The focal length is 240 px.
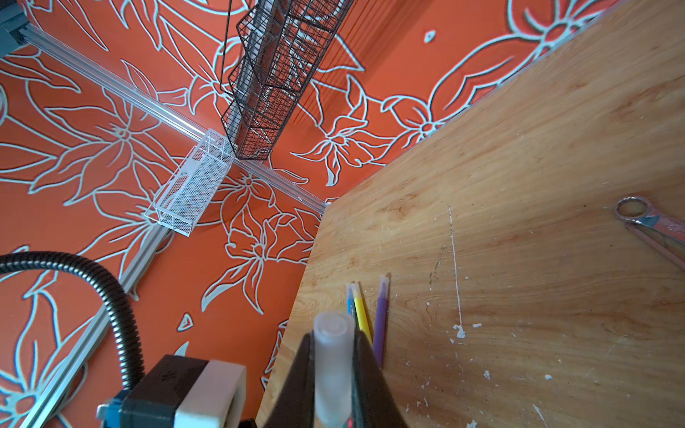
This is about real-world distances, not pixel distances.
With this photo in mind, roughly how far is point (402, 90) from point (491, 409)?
482 millimetres

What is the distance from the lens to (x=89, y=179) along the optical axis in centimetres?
62.5

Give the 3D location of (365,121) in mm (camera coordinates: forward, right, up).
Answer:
(578, 74, 194)

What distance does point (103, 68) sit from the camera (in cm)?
68.9

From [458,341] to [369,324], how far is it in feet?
0.540

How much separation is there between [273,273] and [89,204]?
0.507m

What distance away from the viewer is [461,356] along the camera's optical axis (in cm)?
26.0

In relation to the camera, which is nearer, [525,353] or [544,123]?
[525,353]

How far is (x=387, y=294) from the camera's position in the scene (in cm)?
39.9

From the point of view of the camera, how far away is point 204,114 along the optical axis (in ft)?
2.365

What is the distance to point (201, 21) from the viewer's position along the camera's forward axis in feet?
1.607

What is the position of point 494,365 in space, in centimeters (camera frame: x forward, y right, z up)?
(23.1, 15.4, -14.3)

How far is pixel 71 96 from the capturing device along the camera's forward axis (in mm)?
659

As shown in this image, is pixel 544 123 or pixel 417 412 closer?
pixel 417 412

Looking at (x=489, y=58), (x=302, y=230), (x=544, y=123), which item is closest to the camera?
(x=544, y=123)

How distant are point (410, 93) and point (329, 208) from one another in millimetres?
470

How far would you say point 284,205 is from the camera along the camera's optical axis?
882mm
